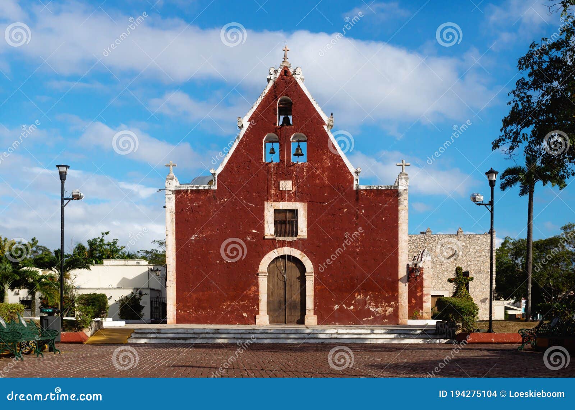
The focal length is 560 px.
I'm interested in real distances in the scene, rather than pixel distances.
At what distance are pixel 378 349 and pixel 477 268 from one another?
1973 cm

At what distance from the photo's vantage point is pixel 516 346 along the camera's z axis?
53.3ft

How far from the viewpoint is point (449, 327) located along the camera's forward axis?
1792 centimetres

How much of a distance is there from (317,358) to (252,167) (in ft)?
33.2

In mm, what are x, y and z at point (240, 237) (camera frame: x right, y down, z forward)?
(-1771, 1228, 21125)

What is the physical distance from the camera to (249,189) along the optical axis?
70.1 feet

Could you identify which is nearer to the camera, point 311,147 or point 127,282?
point 311,147

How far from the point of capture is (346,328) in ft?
62.7

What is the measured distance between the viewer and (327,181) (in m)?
21.5

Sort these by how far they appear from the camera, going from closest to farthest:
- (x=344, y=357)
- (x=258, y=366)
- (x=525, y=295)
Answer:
(x=258, y=366) < (x=344, y=357) < (x=525, y=295)

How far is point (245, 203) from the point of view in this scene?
21312 mm

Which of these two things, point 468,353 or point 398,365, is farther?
point 468,353

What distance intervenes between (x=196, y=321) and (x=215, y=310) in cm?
81

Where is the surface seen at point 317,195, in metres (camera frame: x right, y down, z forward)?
(1.16, -0.38, 21.39)

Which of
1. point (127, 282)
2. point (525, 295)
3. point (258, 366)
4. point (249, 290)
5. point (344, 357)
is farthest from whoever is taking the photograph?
point (525, 295)

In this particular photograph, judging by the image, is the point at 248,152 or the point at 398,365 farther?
the point at 248,152

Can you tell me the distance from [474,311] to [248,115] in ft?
35.5

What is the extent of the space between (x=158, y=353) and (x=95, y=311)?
908 cm

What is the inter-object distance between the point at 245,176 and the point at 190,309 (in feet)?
17.8

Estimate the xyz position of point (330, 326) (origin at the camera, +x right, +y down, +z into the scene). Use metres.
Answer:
(1.56, 4.38, 20.12)

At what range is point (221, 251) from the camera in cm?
2106

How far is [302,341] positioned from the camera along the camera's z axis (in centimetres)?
1752

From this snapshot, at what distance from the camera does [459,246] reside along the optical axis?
3312 centimetres
